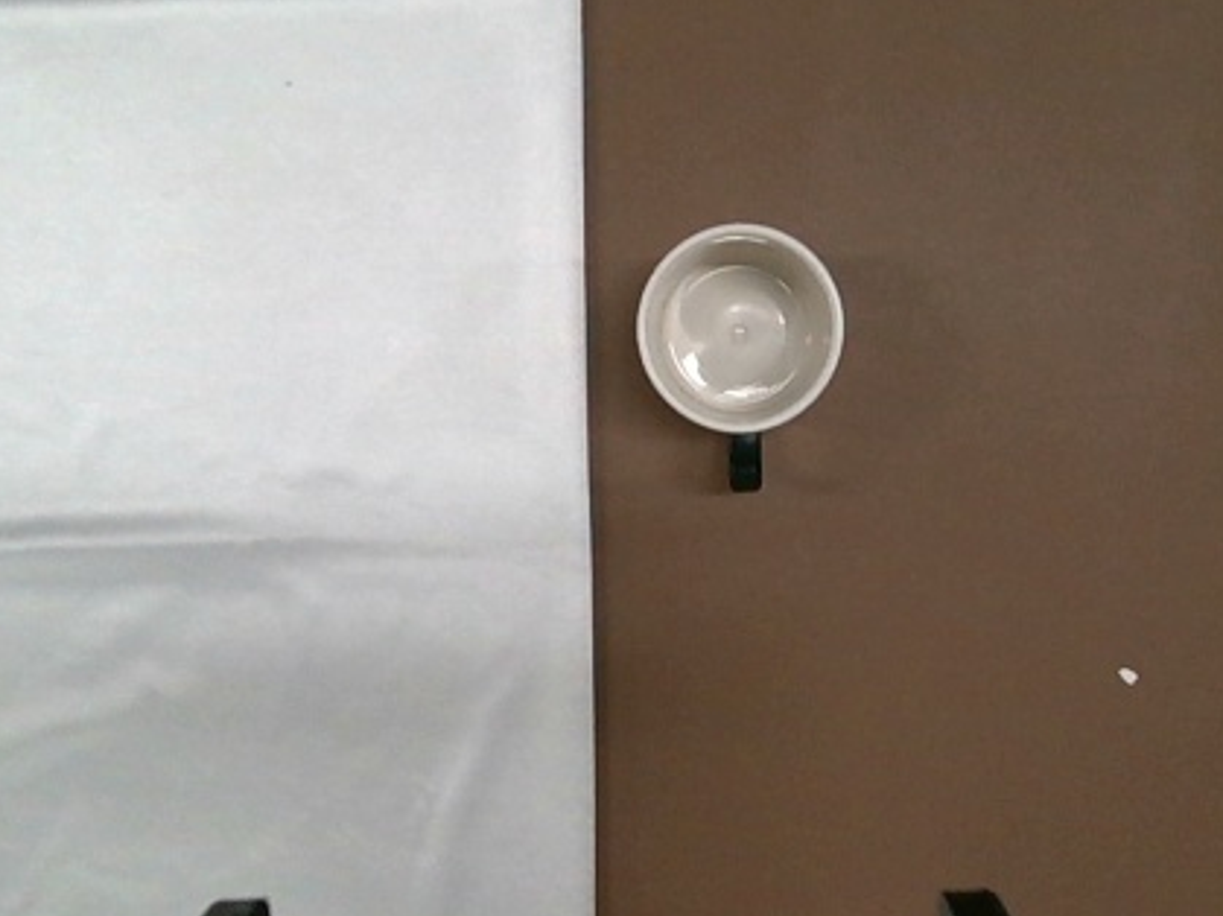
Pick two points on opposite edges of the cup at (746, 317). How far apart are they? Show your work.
Real size ≈ 10.4 cm
Opposite edges: (684, 415), (796, 240)
Apparent size = √((796 - 684)² + (415 - 240)²) = 208 px
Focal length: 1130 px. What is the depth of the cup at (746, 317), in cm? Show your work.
Distance = focal length × real size / apparent size = 1130 × 10.4 / 208 = 56.5 cm
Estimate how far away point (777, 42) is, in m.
0.585
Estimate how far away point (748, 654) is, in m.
0.623
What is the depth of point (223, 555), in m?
0.632
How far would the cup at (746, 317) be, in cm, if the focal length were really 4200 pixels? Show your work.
Distance = focal length × real size / apparent size = 4200 × 10.4 / 208 = 210.0 cm
